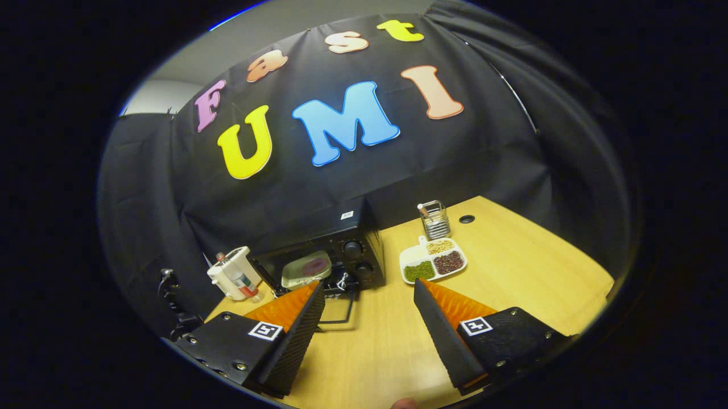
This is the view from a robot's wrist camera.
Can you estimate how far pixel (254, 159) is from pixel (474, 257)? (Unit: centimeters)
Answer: around 89.2cm
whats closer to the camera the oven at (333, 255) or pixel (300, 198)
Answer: the oven at (333, 255)
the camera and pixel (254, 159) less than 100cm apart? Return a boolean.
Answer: true
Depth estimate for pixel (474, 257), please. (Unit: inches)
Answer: around 14.6in
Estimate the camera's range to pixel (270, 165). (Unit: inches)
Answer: around 26.4in
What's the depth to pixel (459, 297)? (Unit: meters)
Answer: around 0.099m
